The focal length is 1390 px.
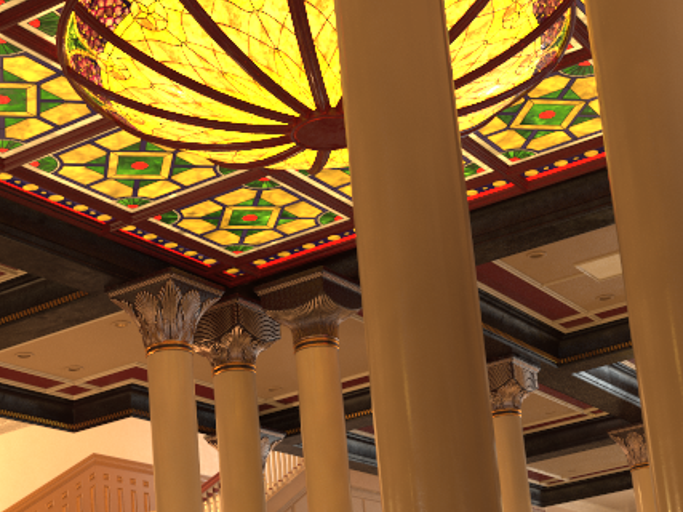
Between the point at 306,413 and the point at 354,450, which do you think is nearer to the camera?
the point at 306,413

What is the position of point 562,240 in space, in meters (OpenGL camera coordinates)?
(1.89, 0.13, -11.93)

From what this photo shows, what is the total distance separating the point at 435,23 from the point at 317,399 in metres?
6.86

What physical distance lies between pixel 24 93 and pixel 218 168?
163 cm

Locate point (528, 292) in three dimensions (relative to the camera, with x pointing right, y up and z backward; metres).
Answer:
(1.77, -0.34, -13.10)

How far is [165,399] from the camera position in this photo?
10.8m

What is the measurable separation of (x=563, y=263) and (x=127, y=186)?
13.9ft

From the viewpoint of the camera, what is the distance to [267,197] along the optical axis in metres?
10.5

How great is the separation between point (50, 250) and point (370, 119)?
6.52 metres

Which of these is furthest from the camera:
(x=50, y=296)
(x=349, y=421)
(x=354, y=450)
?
(x=354, y=450)

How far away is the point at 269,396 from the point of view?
51.1 ft

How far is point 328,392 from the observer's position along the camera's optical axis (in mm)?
11032

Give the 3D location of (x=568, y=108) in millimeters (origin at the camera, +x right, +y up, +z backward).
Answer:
(1536, 994, -9569)

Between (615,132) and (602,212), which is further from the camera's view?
(602,212)

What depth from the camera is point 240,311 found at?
11532 millimetres

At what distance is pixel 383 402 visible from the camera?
4.00 meters

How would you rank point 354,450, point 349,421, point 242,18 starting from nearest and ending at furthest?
point 242,18 < point 349,421 < point 354,450

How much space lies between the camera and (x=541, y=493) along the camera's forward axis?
873 inches

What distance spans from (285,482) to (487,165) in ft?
34.4

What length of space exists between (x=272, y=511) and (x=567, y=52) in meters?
11.7

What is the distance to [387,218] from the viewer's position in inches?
163

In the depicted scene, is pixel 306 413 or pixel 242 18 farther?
pixel 306 413

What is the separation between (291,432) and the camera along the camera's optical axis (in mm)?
16142
